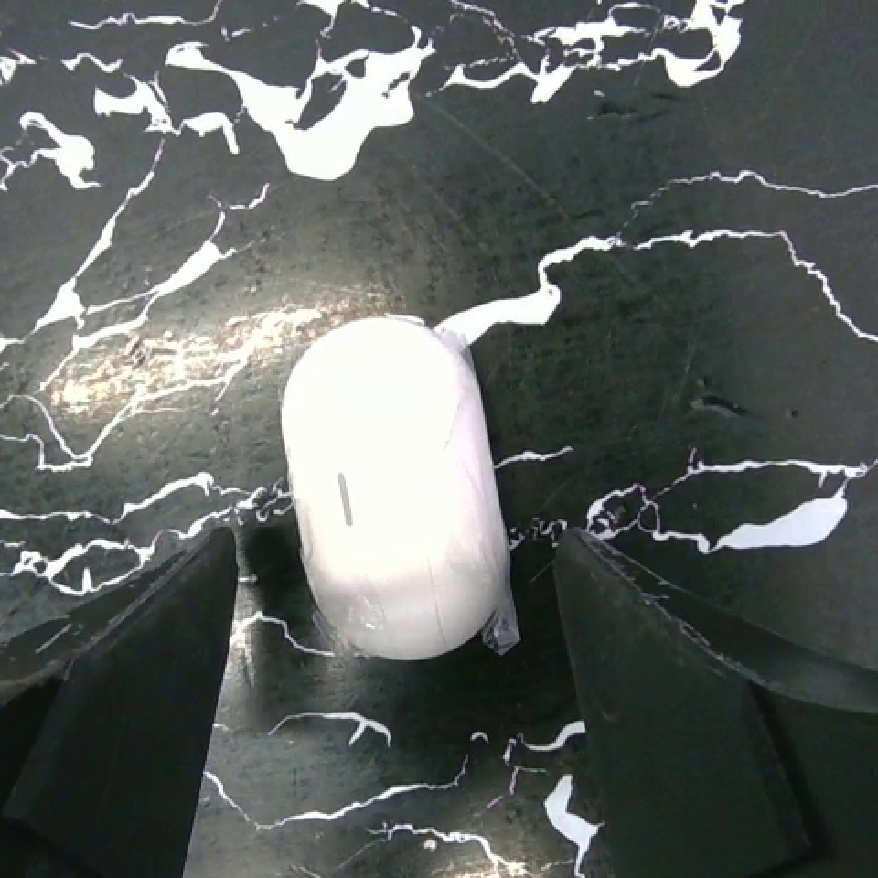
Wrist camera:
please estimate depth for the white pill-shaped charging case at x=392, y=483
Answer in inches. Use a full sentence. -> Looking through the camera, the white pill-shaped charging case at x=392, y=483 is about 5.3 inches away.
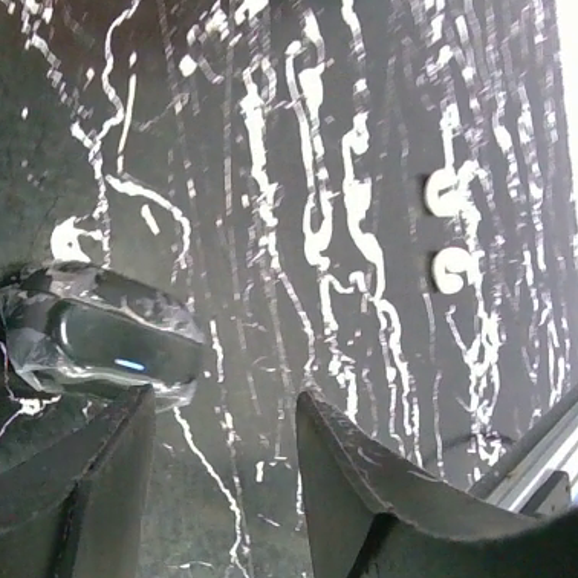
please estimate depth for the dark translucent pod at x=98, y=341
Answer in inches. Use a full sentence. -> Looking through the camera, the dark translucent pod at x=98, y=341 is about 6.6 inches away.
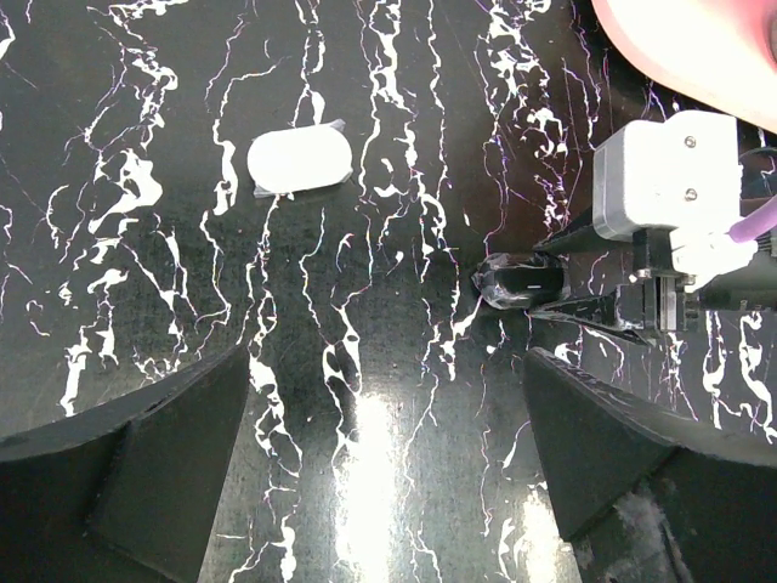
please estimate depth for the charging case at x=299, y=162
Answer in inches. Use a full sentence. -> Looking through the camera, the charging case at x=299, y=162 is about 12.0 inches away.
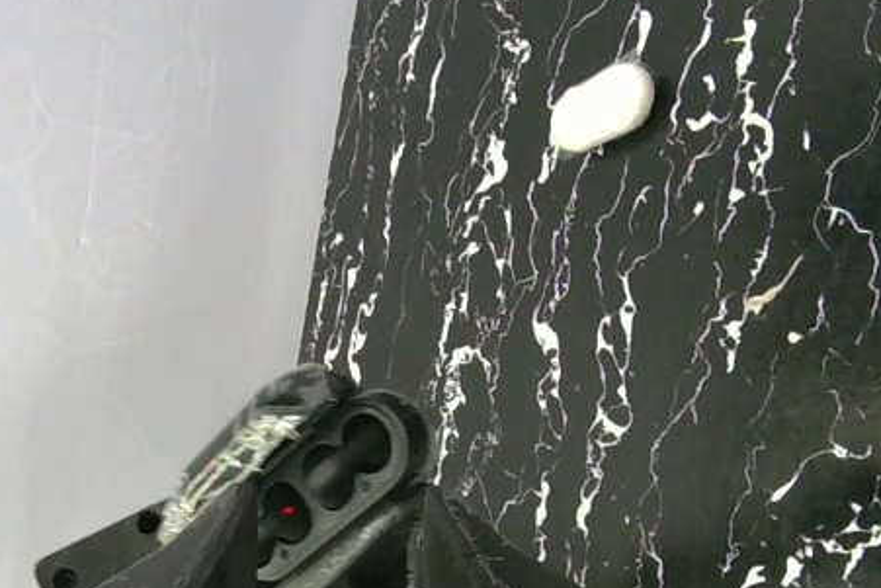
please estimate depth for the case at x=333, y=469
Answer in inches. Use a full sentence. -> Looking through the camera, the case at x=333, y=469 is about 7.2 inches away.
